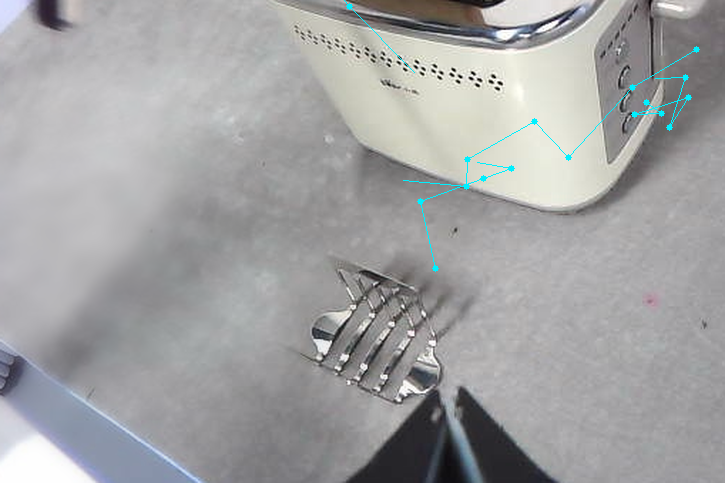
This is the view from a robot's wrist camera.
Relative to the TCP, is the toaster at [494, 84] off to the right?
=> yes
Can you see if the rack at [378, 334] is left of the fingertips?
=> yes
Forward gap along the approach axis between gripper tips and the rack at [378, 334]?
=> 326 mm
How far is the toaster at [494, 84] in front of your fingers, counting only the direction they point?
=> 276 mm
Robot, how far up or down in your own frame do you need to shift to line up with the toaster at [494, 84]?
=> up 44 mm
